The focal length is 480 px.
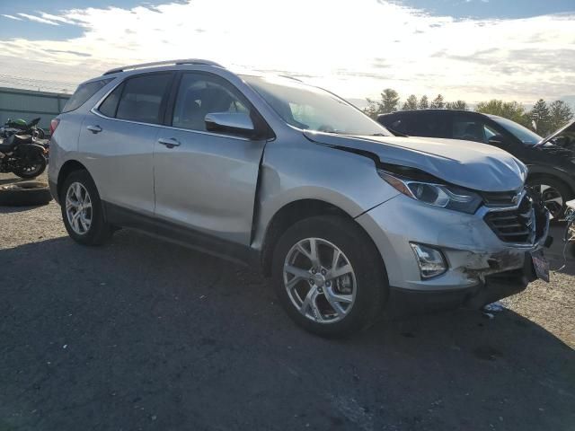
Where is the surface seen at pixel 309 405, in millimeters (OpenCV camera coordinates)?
(118, 1021, 2590)

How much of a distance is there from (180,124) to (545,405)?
3316 millimetres

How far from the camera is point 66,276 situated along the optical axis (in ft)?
14.1

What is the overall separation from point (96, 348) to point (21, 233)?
10.8 ft

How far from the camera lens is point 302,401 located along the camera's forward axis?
262cm

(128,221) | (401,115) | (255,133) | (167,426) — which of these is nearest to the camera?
(167,426)

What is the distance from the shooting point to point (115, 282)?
13.8ft

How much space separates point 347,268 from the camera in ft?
10.0

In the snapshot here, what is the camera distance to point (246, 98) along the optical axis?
3.70m

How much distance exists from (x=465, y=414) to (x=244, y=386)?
3.97 feet

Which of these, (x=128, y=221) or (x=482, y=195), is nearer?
(x=482, y=195)

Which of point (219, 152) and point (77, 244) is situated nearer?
point (219, 152)

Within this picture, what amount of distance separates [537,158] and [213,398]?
6419 millimetres

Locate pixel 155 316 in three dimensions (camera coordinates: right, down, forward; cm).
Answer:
(-97, 75, 357)

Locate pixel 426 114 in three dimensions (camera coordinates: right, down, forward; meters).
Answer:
(2.31, -1.68, 8.02)

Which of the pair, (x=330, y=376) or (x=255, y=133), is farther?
(x=255, y=133)

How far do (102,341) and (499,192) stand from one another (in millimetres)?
2717

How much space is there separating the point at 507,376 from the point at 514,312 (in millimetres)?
1127

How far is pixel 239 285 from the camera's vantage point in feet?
14.0

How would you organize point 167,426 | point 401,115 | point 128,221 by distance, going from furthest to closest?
point 401,115, point 128,221, point 167,426

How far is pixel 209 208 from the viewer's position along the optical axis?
12.4ft

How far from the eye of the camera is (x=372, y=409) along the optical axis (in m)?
2.59

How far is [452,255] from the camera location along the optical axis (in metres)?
2.78
